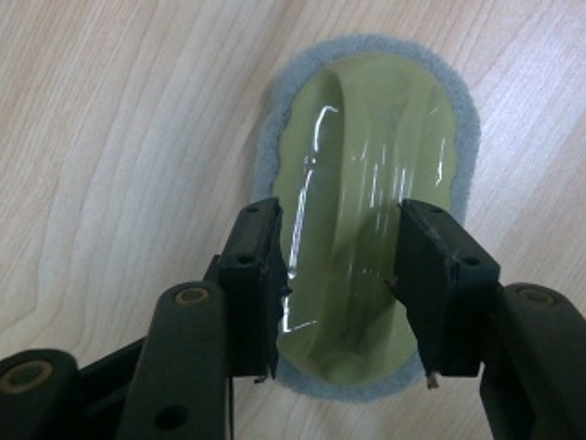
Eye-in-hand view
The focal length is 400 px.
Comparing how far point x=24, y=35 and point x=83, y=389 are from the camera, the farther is point x=24, y=35.
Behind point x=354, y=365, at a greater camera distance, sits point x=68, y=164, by 4 centimeters.
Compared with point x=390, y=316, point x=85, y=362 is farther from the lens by 6 centimeters.
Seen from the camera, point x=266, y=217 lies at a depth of 10 centimeters.
